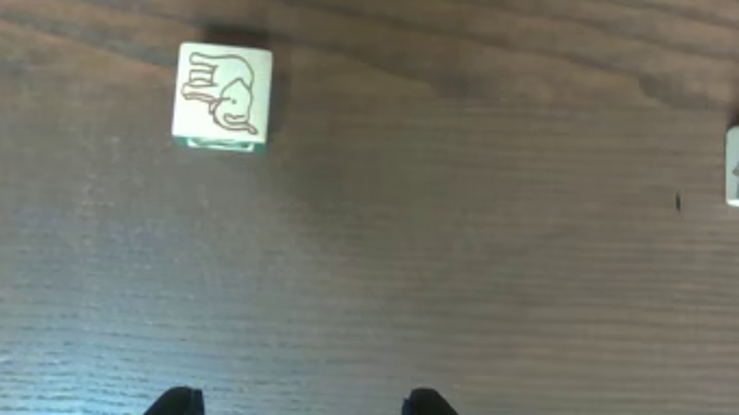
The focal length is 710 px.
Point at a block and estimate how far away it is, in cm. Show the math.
Position in the image: (227, 74)
Edges: (218, 149), (226, 45)
Size in pixels = sqrt((226 - 218)^2 + (149 - 45)^2) = 104 px
Actual size ≈ 3.3 cm
Depth = focal length * actual size / size in pixels = 710 * 3.3 / 104 = 22.5 cm
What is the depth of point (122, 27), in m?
0.255
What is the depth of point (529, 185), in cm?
26.1
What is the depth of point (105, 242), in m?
0.248
